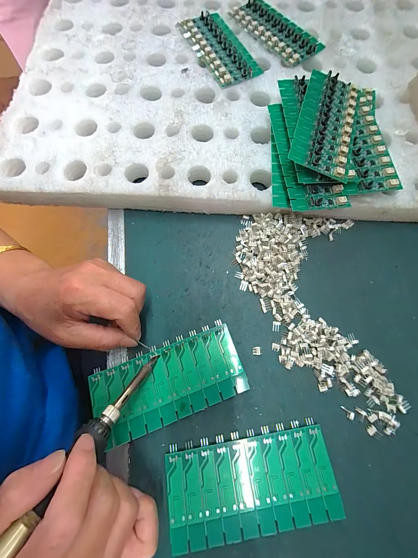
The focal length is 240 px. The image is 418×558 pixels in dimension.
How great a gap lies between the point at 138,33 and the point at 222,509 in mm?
553

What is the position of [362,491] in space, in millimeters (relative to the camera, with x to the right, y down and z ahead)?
(133, 181, 218)

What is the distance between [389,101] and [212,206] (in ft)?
0.866

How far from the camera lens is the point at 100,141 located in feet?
0.877

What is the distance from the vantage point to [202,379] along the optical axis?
0.760ft

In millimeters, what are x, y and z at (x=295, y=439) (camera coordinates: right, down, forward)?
(77, 140, 222)

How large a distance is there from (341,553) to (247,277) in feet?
0.783

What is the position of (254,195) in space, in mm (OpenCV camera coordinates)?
(50, -92, 250)

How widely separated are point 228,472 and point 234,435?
0.087 feet

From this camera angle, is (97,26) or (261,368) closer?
(261,368)

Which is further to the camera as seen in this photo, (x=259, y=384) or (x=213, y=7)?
(x=213, y=7)

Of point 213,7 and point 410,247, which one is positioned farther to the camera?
point 213,7

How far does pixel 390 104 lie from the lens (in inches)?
10.93

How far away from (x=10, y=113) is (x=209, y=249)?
0.297 m

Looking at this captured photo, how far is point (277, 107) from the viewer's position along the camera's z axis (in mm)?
262

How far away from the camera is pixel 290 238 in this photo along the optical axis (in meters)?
0.255

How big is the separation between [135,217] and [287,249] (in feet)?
0.600

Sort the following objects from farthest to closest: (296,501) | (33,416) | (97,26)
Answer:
(97,26), (33,416), (296,501)

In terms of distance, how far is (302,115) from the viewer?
0.234 m

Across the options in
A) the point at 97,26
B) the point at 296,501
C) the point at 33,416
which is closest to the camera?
the point at 296,501

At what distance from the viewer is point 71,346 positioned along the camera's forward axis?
21.1 cm

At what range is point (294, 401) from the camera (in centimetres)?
23.5

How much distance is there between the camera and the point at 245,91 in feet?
0.942
